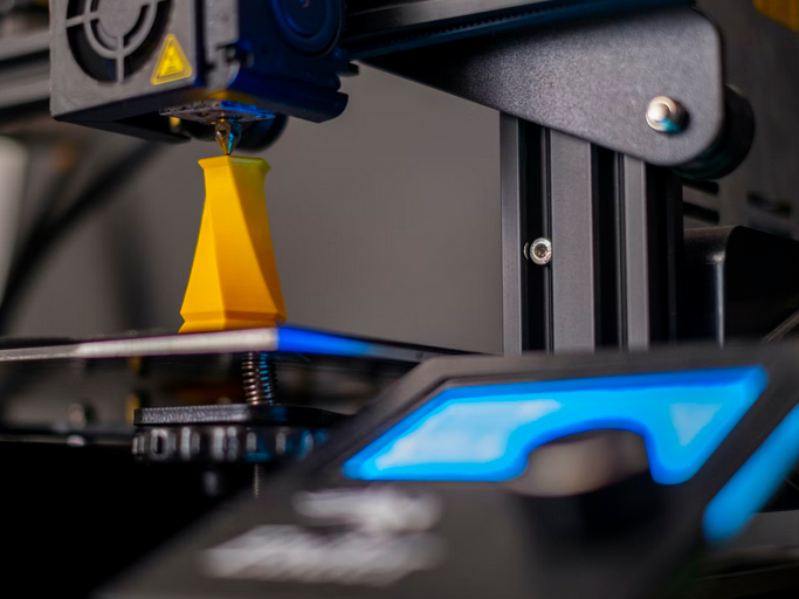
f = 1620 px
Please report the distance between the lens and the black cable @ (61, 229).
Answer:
69.2 centimeters.
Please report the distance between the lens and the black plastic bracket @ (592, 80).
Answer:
40.0 centimeters.
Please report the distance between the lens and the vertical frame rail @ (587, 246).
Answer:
40.5 centimeters.
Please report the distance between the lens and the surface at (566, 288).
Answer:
40.9 centimeters.
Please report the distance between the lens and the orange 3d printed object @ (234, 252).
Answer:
40.9 centimeters.
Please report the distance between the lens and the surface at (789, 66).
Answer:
48.3 centimeters.
